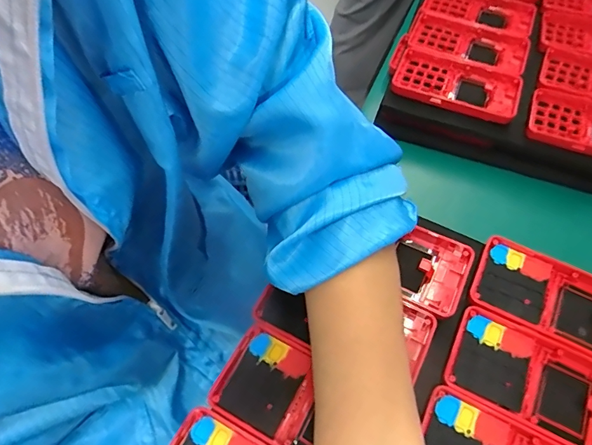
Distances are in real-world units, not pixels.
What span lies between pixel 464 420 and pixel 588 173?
27.8cm

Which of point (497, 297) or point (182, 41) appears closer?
point (182, 41)

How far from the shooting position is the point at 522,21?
0.469 meters

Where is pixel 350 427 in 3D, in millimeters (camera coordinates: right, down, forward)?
(28, 104, 216)

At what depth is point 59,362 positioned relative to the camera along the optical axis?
0.246 metres

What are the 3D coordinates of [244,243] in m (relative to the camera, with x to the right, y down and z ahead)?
(-0.052, 0.021, 0.429)

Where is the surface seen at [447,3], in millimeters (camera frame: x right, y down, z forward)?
(179, -259, 482)

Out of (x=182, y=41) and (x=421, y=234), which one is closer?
(x=182, y=41)

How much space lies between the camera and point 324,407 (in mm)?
223

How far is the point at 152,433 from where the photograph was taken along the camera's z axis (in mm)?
347

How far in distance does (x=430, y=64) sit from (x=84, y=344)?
0.399 meters

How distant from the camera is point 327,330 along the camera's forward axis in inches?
9.28

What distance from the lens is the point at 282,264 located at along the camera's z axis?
255 millimetres

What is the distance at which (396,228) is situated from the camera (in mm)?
248

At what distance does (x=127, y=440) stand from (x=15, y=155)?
0.831 feet

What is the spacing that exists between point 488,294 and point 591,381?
0.087 m

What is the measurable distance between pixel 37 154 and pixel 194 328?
0.236 metres

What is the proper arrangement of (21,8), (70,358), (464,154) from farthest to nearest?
(464,154) → (70,358) → (21,8)

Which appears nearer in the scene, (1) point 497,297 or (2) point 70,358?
(2) point 70,358

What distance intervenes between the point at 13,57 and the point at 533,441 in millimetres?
340

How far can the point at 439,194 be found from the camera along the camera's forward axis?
0.444 metres

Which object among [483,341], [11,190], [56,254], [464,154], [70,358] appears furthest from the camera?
[464,154]

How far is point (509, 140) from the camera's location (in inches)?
15.37
